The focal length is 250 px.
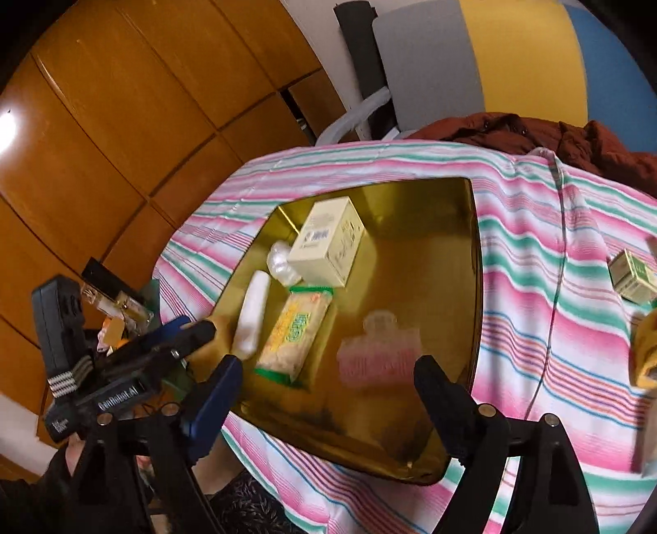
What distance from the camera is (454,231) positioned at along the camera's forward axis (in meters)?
0.254

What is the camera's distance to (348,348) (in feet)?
0.630

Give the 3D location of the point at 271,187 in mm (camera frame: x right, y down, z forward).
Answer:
(-131, -234, 552)

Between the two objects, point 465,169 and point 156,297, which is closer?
point 465,169

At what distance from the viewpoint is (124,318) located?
19.53 inches

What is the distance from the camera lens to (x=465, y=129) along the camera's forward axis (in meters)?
0.445

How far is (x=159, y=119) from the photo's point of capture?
0.618 metres

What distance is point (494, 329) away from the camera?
172 millimetres

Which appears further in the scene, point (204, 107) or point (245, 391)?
point (204, 107)

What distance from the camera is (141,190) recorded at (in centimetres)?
67.4

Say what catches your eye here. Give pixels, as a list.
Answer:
- striped tablecloth [554, 287]

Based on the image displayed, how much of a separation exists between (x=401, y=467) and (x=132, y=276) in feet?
3.225

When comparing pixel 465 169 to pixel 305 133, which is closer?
pixel 465 169

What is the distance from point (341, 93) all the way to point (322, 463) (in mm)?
1629

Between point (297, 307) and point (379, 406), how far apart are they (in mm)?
129

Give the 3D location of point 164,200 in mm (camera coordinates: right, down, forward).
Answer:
(-600, -320, 754)

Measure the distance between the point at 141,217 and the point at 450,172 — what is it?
0.939 meters

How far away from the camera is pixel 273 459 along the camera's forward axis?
0.650 feet
